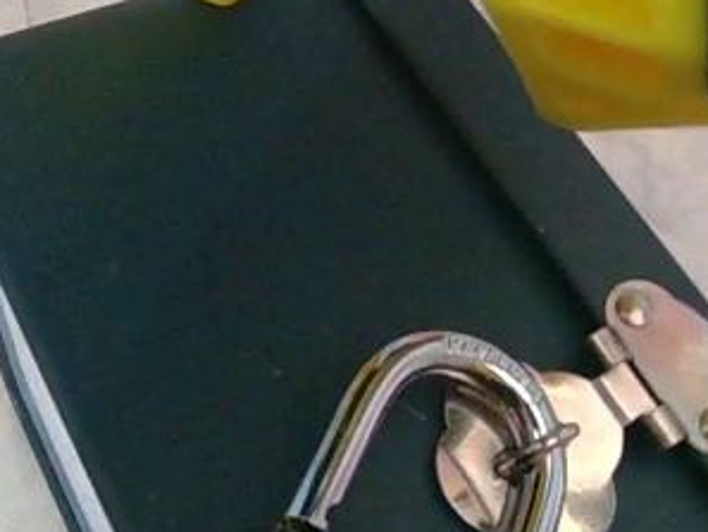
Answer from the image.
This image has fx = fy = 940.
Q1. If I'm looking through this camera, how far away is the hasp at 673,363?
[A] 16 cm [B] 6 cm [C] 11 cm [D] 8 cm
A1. C

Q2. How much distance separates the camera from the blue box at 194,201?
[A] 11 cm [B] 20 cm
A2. A

